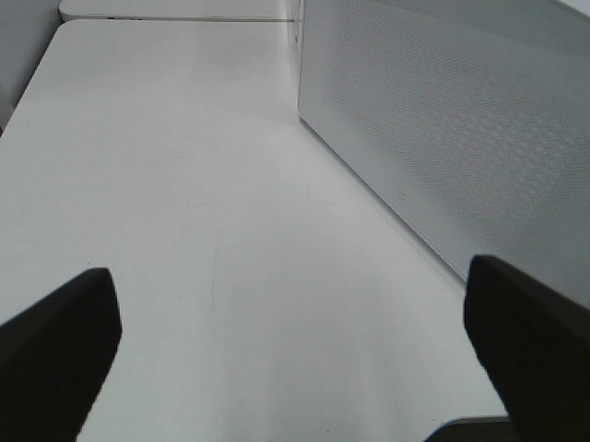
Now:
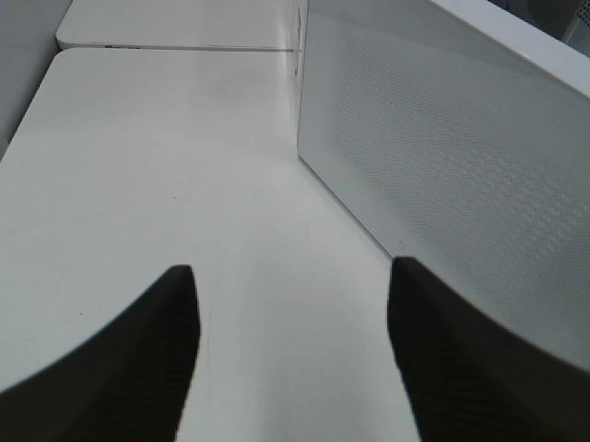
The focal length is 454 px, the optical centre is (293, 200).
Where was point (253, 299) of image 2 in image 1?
[256, 248]
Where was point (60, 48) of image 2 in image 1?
[63, 20]
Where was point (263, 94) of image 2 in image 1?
[264, 61]
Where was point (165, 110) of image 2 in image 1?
[167, 77]
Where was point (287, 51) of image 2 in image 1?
[287, 21]
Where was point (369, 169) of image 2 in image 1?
[368, 121]
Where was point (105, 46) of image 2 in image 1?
[108, 18]
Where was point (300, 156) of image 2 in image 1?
[300, 117]
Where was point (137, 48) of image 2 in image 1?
[139, 19]
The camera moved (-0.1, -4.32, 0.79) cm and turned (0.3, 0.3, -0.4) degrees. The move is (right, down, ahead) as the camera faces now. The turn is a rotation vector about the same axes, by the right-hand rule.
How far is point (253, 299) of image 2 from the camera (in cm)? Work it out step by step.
In image 1: (256, 248)
Lens distortion: small
Corrected for the turn = (256, 248) rotated by (-0.3, -0.3, 0.4) degrees = (253, 250)
Parallax in y = 250 - 299 = -49 px
Pixels from centre = 250 - 200 = 50 px
Depth = (focal length · move down - pixels from centre · move ahead) / parallax = (454 · (-4.32) - 50 · 0.79) / (-49) = (-1961.28 - 39.5) / (-49) = -2000.78 / (-49) = 40.8 cm
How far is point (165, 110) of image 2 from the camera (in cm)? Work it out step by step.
In image 1: (167, 77)
Lens distortion: small
Corrected for the turn = (167, 77) rotated by (-0.3, -0.3, 0.4) degrees = (165, 78)
Parallax in y = 78 - 110 = -32 px
Pixels from centre = 78 - 200 = -122 px
Depth = (focal length · move down - pixels from centre · move ahead) / parallax = (454 · (-4.32) - (-122) · 0.79) / (-32) = (-1961.28 - (-96.38)) / (-32) = -1864.9 / (-32) = 58.3 cm
